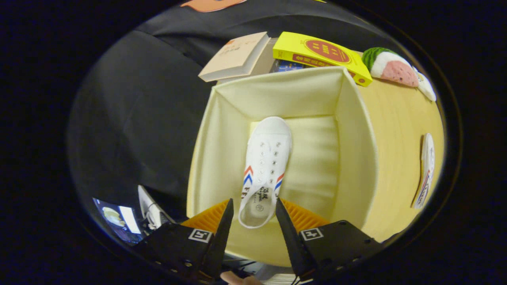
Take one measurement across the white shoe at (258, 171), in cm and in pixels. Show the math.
True size ≈ 7.9 cm
Edge pixels: (244, 170), (284, 175)
Size in pixels = √((284 - 244)² + (175 - 170)²) = 40 px
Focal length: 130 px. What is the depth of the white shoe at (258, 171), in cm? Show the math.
Depth = focal length × true size / size in pixels = 130 × 7.9 / 40 = 25.7 cm
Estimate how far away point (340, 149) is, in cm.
22.0
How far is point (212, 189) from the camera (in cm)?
18.0
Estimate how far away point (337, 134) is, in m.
0.228
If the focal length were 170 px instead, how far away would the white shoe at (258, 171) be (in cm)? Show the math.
Depth = focal length × true size / size in pixels = 170 × 7.9 / 40 = 33.6 cm
